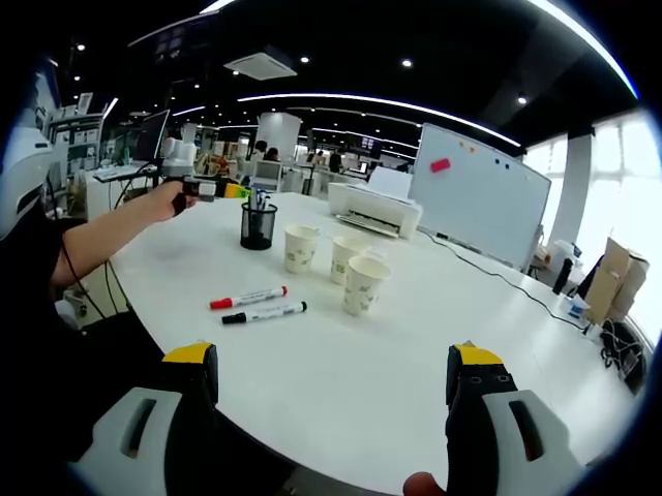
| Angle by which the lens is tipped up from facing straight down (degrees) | 69 |
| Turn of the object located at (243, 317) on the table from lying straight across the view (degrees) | 35 |
